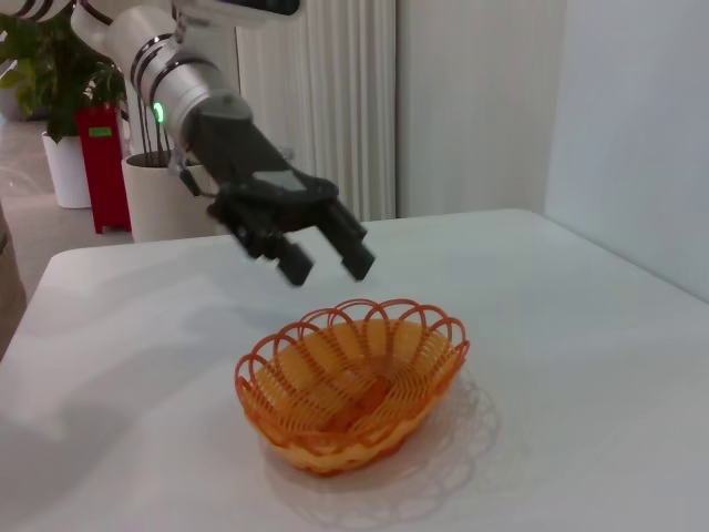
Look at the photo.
Who is nearer to the camera, the surface at <425, 111> or the surface at <552, 151>? Answer in a sentence. For the surface at <425, 111> versus the surface at <552, 151>, closer to the camera is the surface at <552, 151>.
How far does the surface at <681, 337> lie from the point of view of this shot, in millimetres? Answer in a sentence. Looking through the camera, the surface at <681, 337> is about 526 millimetres away.
Tell me the distance between the surface at <552, 151> and the surface at <624, 146>. In millimetres, please. Answer in a sentence. Going straight from the surface at <552, 151> to the surface at <624, 146> covers 133 millimetres.
Let me know the depth of the surface at <624, 146>. In millimetres, please. Answer in a sentence. Measured from the camera, the surface at <624, 146> is 682 millimetres away.
How much distance separates the camera from the surface at <285, 497>, in millimetres? Answer in a sentence. Relative to the camera, the surface at <285, 497> sits at a depth of 358 millimetres.
